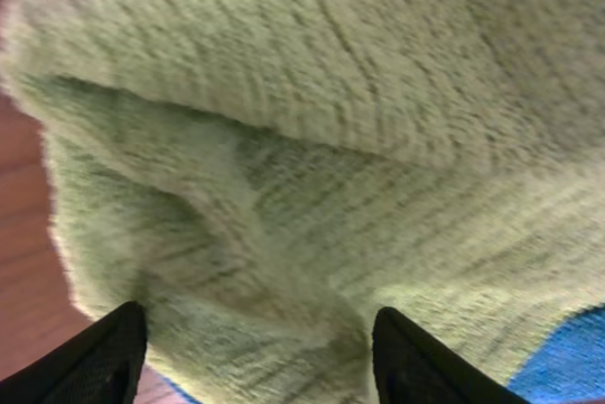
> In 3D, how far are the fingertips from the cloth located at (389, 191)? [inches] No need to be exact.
2
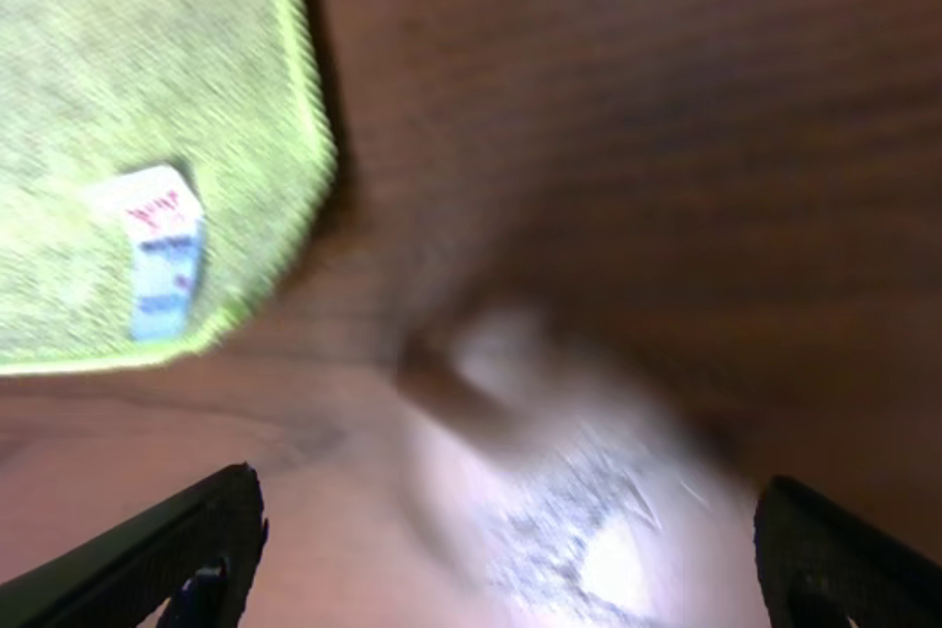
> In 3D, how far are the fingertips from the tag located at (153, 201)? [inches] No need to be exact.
4
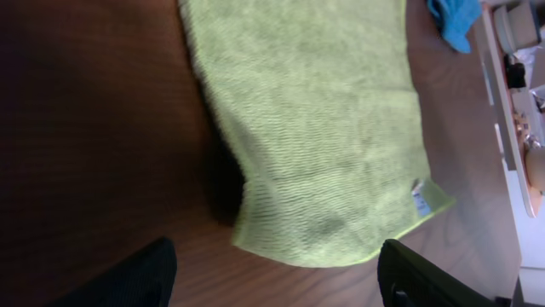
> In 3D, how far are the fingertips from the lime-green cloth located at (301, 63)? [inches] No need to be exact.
5
